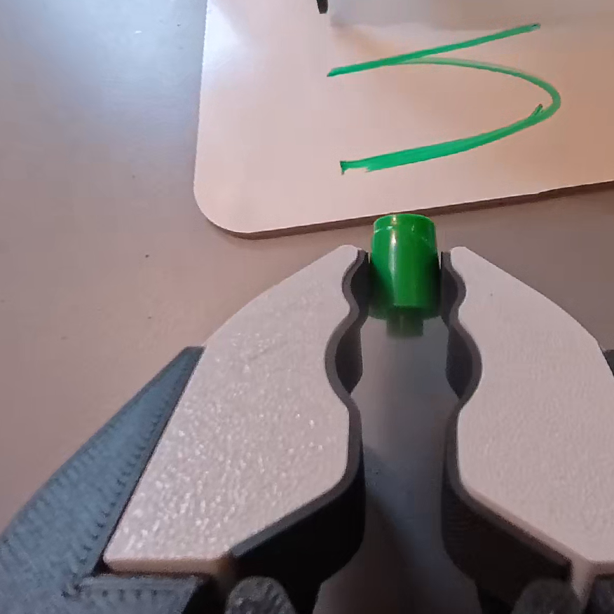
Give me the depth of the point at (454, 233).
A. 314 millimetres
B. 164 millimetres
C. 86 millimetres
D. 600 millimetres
B
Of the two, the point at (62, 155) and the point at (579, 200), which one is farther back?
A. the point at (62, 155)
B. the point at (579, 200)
A
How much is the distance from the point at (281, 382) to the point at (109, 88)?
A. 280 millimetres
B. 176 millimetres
B
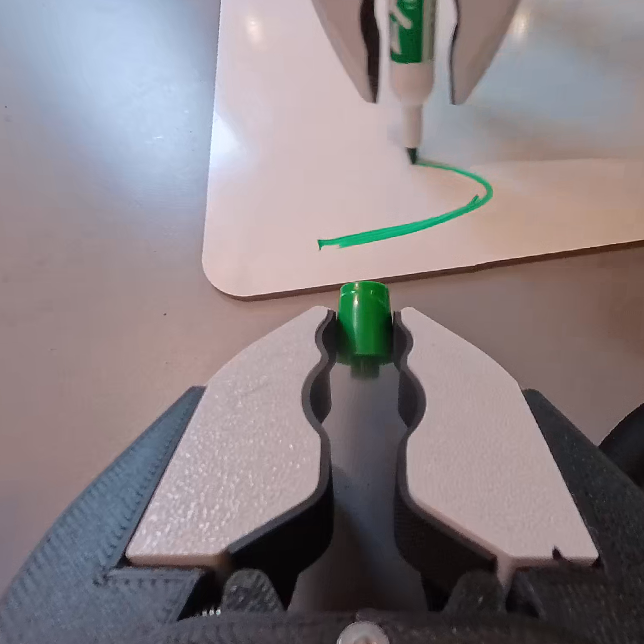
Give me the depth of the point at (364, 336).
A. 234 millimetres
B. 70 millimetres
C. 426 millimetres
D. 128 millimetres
D
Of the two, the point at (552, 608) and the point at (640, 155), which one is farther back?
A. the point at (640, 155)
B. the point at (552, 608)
A
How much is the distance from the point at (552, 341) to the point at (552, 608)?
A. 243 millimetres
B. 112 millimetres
B
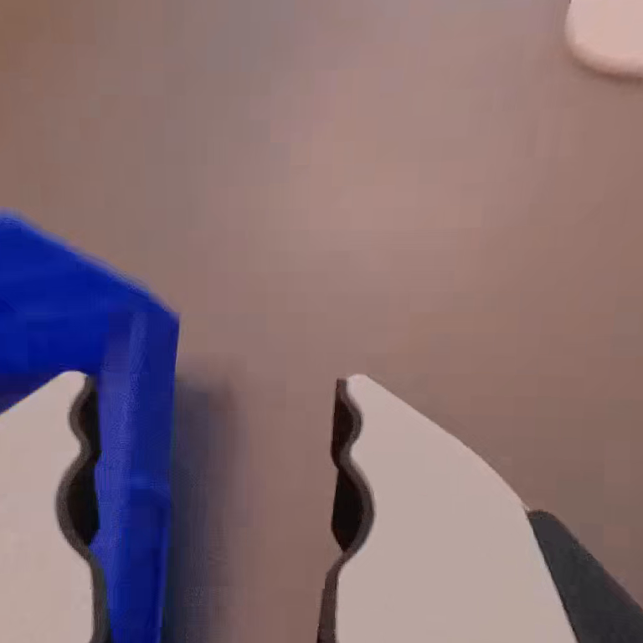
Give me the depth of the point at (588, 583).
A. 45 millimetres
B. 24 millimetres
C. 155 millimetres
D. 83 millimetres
D
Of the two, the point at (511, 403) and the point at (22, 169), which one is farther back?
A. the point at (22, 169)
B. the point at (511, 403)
A
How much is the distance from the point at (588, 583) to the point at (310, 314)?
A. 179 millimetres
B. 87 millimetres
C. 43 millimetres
A
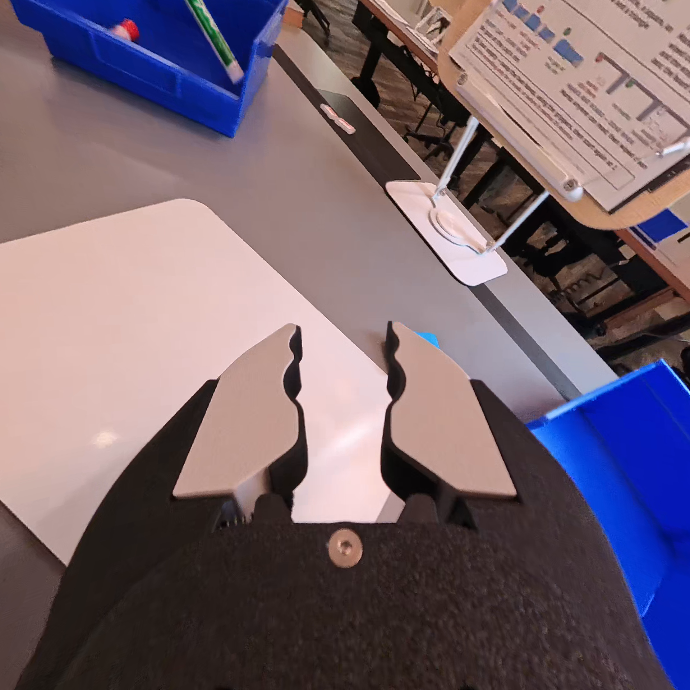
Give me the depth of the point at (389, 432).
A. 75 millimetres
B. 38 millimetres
A
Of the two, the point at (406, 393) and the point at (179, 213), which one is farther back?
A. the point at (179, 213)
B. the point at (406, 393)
A
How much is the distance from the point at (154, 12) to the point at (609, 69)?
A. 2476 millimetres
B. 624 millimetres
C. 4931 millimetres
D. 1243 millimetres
B
